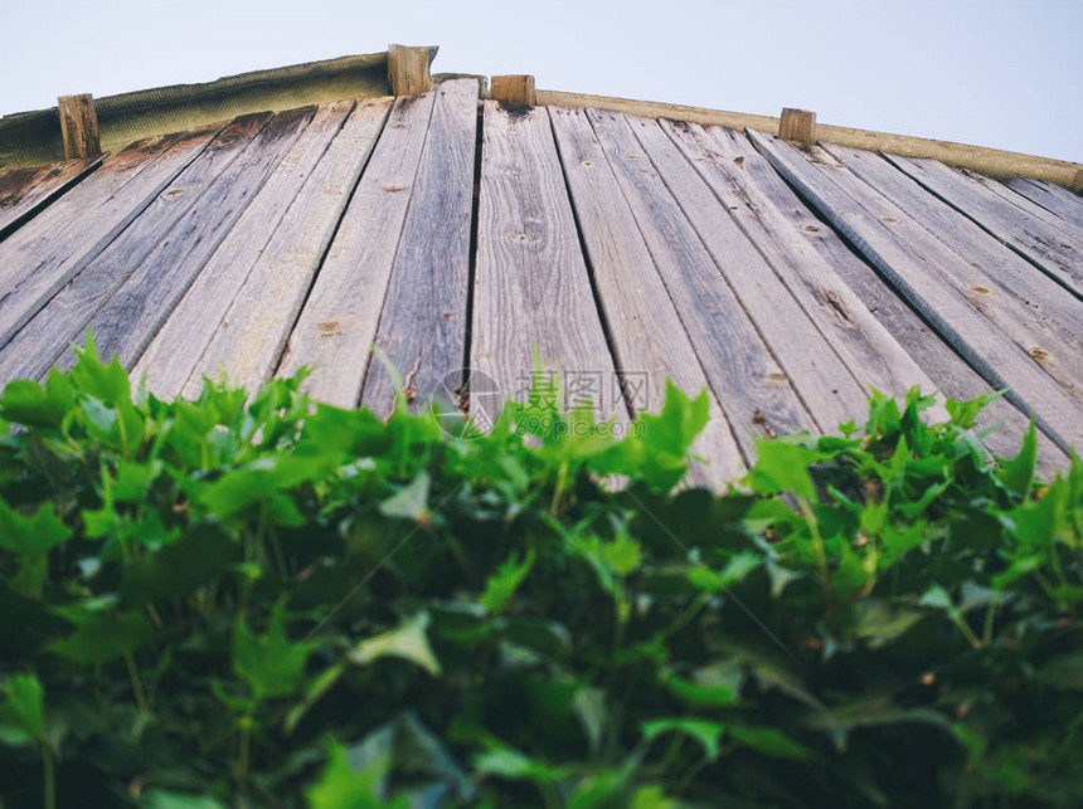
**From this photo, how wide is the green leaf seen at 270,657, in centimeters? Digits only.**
6.9

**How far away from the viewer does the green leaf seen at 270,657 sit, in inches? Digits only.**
35.9

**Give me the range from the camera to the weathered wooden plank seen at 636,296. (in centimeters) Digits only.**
184.0

